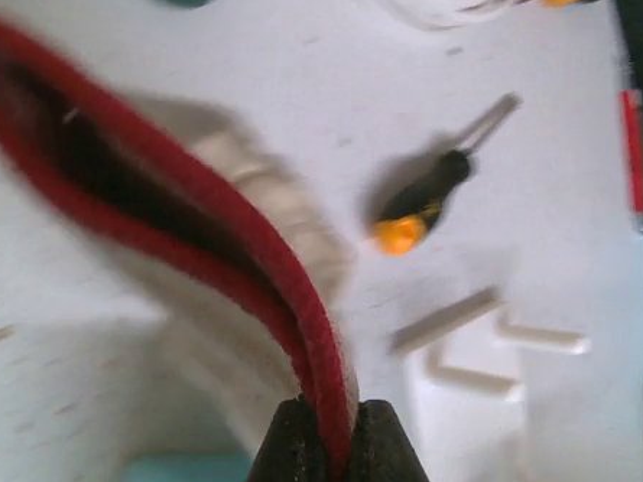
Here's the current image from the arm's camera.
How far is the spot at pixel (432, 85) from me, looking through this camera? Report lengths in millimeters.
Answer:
I'd estimate 374mm.
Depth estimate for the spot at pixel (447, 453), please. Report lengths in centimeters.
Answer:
It's 36.5cm away.
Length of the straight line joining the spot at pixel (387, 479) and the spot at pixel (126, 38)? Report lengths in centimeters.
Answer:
It comes to 23.3cm.
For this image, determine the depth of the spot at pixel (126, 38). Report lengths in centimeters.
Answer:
Roughly 24.4cm.
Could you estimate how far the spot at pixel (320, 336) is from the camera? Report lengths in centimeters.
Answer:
It's about 8.3cm away.
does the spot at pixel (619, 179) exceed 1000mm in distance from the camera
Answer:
nope
